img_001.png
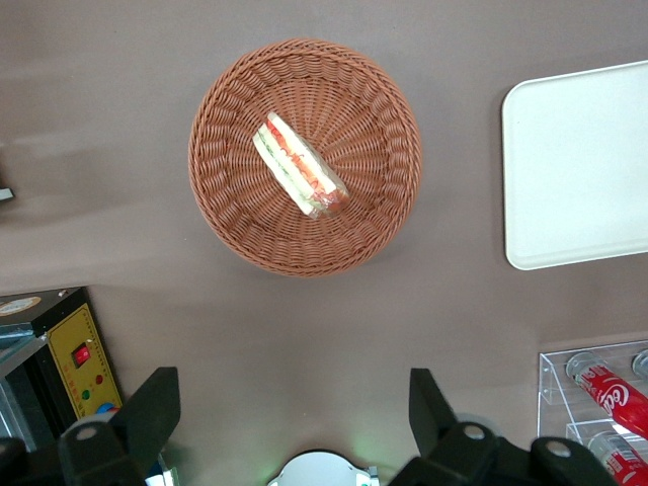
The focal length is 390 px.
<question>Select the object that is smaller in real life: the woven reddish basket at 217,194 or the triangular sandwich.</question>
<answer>the triangular sandwich</answer>
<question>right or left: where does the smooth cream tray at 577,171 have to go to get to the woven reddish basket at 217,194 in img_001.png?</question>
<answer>left</answer>
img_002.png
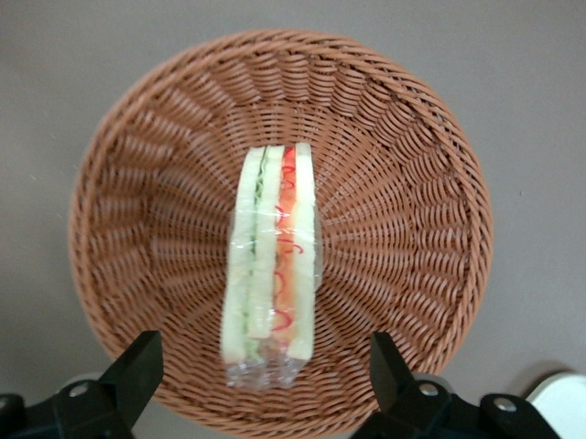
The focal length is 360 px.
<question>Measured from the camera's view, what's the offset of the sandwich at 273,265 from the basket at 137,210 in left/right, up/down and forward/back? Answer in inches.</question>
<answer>4.4 inches right / 1.3 inches down / 3.0 inches back</answer>
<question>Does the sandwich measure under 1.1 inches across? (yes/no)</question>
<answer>no</answer>
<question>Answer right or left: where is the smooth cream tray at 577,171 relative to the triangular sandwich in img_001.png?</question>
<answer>right</answer>
